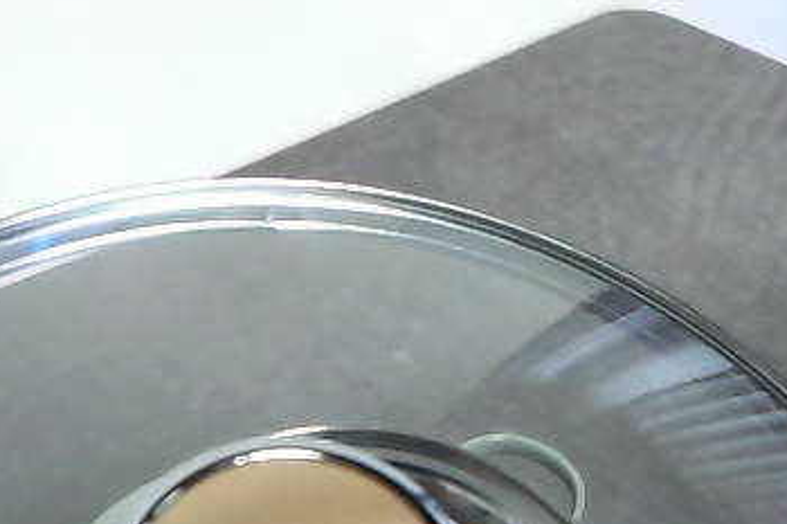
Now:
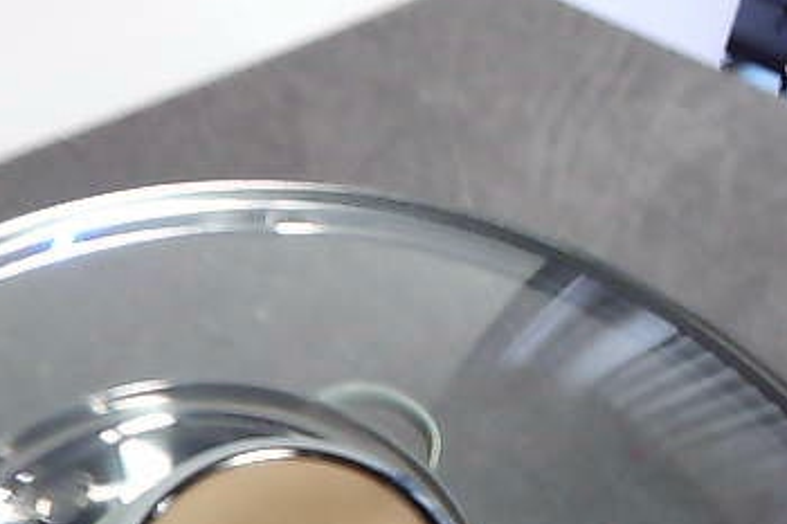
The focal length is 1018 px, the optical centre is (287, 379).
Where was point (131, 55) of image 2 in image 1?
[275, 98]
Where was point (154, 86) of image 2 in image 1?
[295, 127]
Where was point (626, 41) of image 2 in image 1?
[776, 76]
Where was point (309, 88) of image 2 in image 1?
[447, 128]
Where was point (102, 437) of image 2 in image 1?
hidden
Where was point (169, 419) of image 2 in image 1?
hidden
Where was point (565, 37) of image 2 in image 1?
[712, 72]
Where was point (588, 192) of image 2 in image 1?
[735, 234]
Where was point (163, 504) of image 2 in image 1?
moved
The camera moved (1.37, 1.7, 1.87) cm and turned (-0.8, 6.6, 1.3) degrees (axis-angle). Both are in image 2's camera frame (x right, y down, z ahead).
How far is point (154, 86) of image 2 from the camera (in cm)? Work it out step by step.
In image 1: (295, 127)
Lens distortion: small
Corrected for the turn = (295, 127) rotated by (0.8, -6.6, -1.3) degrees = (171, 111)
Parallax in y = 111 - 86 = 25 px
Pixels from centre = 111 - 379 = -268 px
Depth = (focal length * move down - pixels from centre * move ahead) / parallax = (1018 * 1.7 - (-268) * 1.87) / 25 = (1730.6 - (-501.16)) / 25 = 2231.76 / 25 = 89.3 cm
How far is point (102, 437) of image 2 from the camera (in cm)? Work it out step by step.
In image 1: hidden, so can't triangulate
Depth by eye ≈ 19.1 cm
